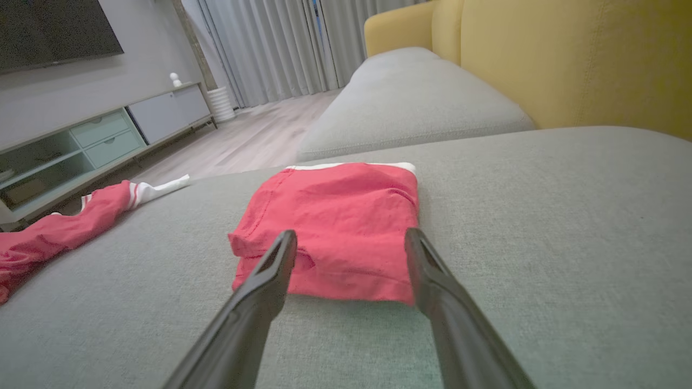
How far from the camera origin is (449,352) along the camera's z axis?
0.07 meters

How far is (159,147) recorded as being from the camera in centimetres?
273.4

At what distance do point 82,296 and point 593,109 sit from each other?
2.600 ft

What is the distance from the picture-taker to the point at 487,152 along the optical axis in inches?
13.54

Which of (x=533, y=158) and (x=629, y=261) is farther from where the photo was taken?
(x=533, y=158)

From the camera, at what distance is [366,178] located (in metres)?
0.23

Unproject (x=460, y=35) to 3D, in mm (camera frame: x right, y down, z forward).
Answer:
(587, -928, 1340)

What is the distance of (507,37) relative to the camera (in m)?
0.71

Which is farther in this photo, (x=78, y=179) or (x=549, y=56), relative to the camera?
(x=78, y=179)

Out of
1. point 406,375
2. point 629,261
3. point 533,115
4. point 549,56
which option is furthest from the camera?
point 533,115

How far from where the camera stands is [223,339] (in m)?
0.06

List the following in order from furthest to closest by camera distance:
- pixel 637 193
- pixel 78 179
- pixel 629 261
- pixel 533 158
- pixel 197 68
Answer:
1. pixel 197 68
2. pixel 78 179
3. pixel 533 158
4. pixel 637 193
5. pixel 629 261

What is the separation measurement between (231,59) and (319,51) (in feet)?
4.01

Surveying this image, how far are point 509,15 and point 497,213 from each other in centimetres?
76.0

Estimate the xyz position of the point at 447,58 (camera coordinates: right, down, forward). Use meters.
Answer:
(0.592, -0.928, 1.543)

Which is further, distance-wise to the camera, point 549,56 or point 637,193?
point 549,56

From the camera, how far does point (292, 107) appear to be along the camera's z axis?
3079mm

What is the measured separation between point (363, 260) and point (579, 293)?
139 millimetres

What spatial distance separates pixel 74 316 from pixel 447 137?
63.3cm

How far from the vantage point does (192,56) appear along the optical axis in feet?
10.18

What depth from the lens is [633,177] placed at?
24.4cm

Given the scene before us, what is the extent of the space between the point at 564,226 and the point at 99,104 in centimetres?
306.6

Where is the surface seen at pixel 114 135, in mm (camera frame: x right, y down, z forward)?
(-1693, -593, 1896)
